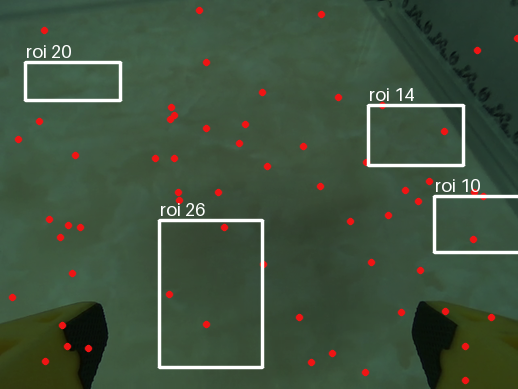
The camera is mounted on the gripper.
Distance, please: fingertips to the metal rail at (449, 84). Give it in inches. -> Around 13.1in, I'd say.
